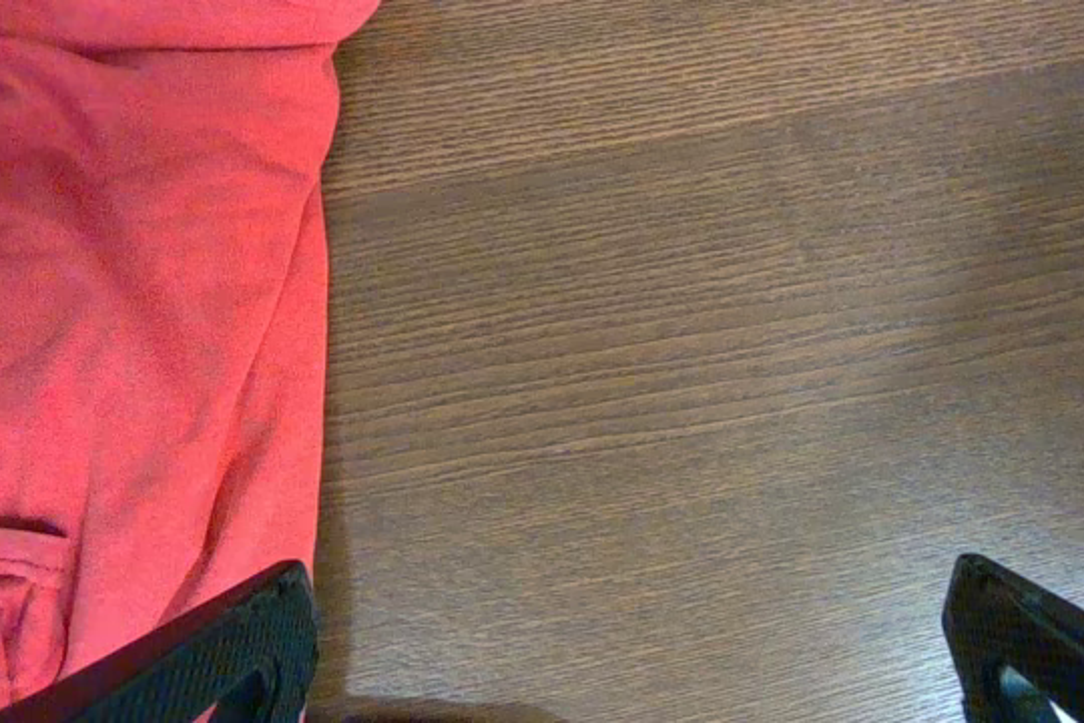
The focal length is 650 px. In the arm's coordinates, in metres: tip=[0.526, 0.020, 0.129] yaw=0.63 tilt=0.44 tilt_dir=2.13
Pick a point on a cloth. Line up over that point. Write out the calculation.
Cloth: pixel (167, 99)
Spot straight below the gripper: (620, 452)
Gap right in the picture ≈ -0.142 m
Gap up in the picture ≈ 0.113 m
Picture right, in the arm's axes = (cos(yaw), sin(yaw)) = (cos(0.63), sin(0.63)) = (0.808, 0.589)
Picture up, in the arm's axes = (-sin(yaw), cos(yaw)) = (-0.589, 0.808)
Move = gap right × picture right + gap up × picture up = -0.142 × (0.808, 0.589) + 0.113 × (-0.589, 0.808) = (-0.181, 0.008) m
Goal = tip + move = (0.526, 0.020) + (-0.181, 0.008) = (0.345, 0.028) m
Length of the move = √((-0.181)² + 0.008²) = 0.181 m
Already lined up (within 0.02 m)? 0.181 ≥ 0.02, so no
